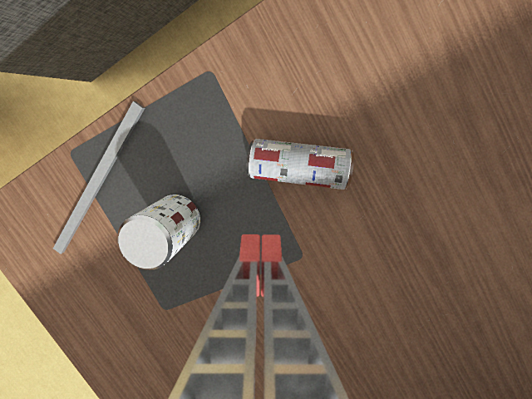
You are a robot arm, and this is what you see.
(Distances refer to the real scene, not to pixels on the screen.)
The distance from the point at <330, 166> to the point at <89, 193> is 37.6 cm.
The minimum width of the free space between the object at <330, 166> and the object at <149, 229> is 10.4 cm.
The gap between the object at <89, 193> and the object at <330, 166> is 16.8 cm.
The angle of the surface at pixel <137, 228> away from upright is 90°.
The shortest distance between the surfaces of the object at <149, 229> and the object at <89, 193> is 9.1 cm.
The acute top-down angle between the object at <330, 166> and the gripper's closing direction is 5°.
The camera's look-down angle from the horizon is 72°.
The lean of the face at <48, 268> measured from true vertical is 90°.
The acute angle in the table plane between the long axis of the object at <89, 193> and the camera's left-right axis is 54°.
